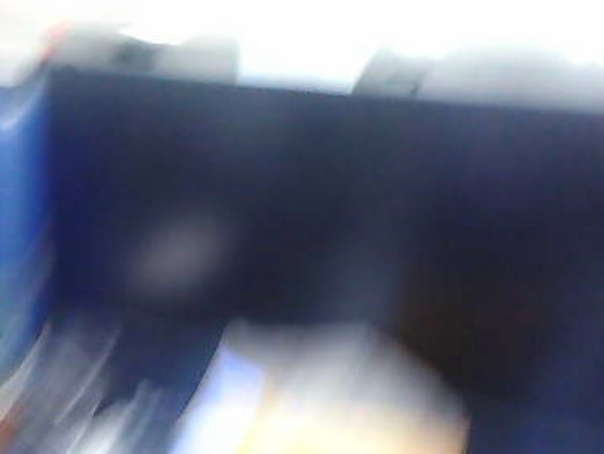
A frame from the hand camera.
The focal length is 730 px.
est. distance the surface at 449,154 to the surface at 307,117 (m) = 0.133
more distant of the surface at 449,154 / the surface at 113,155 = surface at 113,155
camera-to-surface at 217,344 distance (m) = 0.727
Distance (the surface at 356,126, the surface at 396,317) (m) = 0.172
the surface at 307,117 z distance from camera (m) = 0.663
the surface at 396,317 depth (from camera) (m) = 0.652
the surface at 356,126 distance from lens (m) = 0.647
